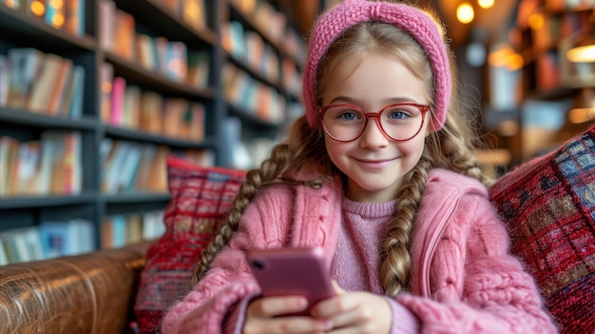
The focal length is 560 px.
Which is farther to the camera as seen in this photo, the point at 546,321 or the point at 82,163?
the point at 82,163

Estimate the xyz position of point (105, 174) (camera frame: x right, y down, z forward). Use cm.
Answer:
(-90, 4, 261)

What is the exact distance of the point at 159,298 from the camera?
50.9 inches

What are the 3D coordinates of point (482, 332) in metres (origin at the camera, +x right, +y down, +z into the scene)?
(0.27, 0.24, 0.80)

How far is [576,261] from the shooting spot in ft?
3.02

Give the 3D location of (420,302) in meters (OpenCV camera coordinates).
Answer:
(0.19, 0.20, 0.84)

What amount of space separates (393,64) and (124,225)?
211cm

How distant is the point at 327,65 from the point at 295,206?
301mm

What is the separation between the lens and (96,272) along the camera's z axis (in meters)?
1.26

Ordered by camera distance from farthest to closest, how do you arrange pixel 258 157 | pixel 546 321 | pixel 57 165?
pixel 258 157 > pixel 57 165 > pixel 546 321

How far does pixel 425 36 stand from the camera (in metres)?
1.11

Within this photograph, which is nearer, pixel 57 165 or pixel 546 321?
pixel 546 321

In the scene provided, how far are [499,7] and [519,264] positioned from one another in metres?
5.47

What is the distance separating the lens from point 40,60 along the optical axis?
209 centimetres

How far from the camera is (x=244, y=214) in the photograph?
1.18 metres

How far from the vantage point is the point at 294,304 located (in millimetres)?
737

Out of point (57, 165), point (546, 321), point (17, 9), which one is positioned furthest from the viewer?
point (57, 165)

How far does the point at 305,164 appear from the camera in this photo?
1.25 m

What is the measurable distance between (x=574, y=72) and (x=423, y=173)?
3.63m

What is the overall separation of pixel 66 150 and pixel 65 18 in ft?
1.71

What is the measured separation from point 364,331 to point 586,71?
13.2 feet

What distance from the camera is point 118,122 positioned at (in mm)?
2705

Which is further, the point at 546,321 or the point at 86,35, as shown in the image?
the point at 86,35
